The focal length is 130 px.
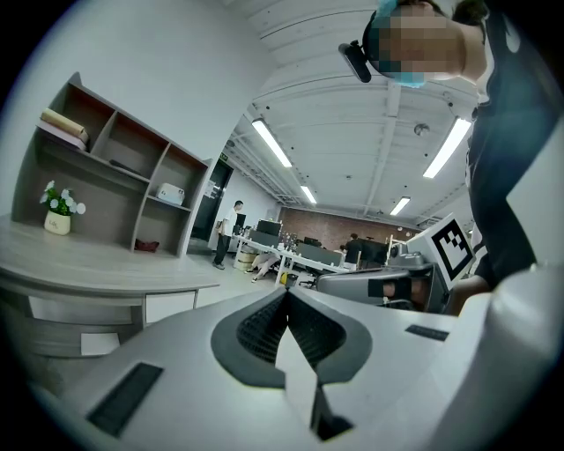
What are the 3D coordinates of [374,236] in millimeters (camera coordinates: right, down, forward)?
(3290, 434, 4287)

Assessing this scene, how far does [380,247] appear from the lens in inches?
160.16

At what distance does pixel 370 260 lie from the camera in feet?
13.474

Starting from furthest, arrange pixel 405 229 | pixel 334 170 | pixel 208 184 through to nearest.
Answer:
pixel 405 229 → pixel 208 184 → pixel 334 170

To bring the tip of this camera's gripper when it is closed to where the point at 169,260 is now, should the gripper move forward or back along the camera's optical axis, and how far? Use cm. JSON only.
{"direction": "forward", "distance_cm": 42.9}

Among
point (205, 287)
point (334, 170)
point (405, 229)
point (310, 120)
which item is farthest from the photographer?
point (405, 229)

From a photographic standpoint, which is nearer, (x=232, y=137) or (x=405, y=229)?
(x=232, y=137)

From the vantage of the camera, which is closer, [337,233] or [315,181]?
[315,181]

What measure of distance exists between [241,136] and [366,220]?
4806 mm

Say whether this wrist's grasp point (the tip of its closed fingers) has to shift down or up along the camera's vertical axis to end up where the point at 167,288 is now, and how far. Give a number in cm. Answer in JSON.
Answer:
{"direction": "down", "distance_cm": 16.0}

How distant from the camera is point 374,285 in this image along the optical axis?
11.0 cm

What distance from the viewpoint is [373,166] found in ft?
7.786

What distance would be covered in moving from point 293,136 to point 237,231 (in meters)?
2.592

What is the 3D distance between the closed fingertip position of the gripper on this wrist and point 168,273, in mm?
587

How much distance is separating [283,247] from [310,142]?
2.243 m

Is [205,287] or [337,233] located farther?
[337,233]

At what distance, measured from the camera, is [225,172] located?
382.8cm

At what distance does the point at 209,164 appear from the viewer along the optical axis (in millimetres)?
702

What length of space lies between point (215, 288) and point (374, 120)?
11.367 feet

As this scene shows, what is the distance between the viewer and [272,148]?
7.138 feet

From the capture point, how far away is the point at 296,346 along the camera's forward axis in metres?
1.071

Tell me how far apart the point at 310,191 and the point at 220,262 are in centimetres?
330.1

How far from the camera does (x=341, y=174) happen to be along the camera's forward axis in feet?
10.148

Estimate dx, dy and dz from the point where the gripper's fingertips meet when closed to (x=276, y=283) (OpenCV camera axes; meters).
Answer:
(-0.173, 1.150, 2.458)

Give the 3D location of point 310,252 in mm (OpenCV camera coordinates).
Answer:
(489, 516, 2394)

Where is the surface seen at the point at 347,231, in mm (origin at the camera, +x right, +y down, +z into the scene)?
(2366, 244, 4647)

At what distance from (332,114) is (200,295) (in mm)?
3203
